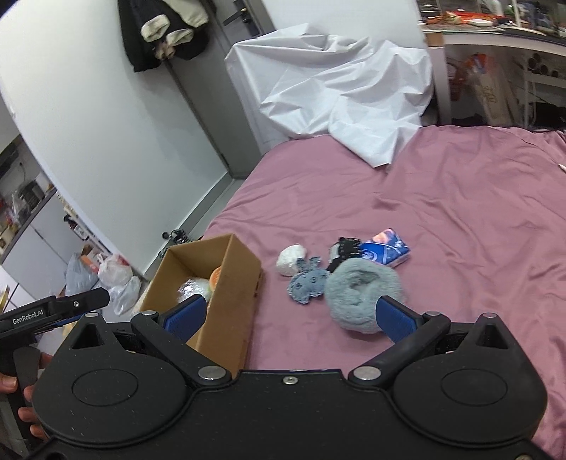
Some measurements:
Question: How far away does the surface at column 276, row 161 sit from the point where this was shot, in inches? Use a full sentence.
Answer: The surface at column 276, row 161 lies at roughly 27.3 inches from the camera.

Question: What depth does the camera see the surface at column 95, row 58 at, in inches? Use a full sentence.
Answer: Judging by eye, the surface at column 95, row 58 is 34.6 inches from the camera.

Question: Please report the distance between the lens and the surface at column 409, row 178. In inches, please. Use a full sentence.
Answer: The surface at column 409, row 178 sits 17.4 inches from the camera.

